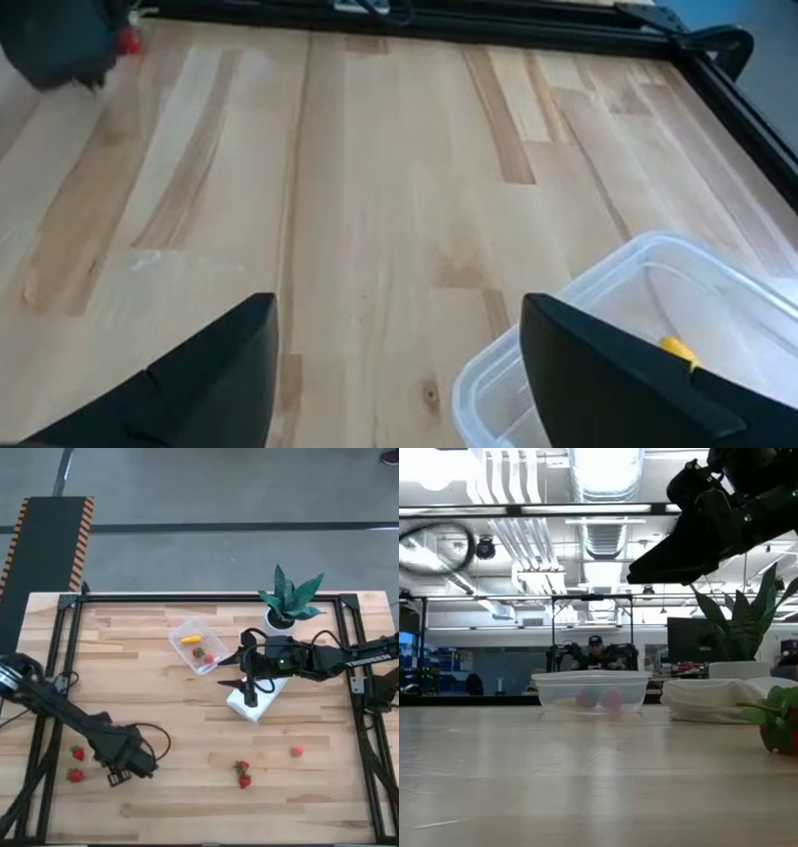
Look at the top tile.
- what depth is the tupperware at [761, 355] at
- The tupperware at [761, 355] sits about 32.6 centimetres away.
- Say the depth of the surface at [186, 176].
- Around 36.7 centimetres.
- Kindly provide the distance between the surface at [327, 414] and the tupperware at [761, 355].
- 23.3 centimetres or so.
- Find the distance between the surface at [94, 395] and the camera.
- The camera is 25.4 centimetres from the surface at [94, 395].
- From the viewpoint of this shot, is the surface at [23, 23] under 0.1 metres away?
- No.
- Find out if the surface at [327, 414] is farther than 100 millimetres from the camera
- Yes.
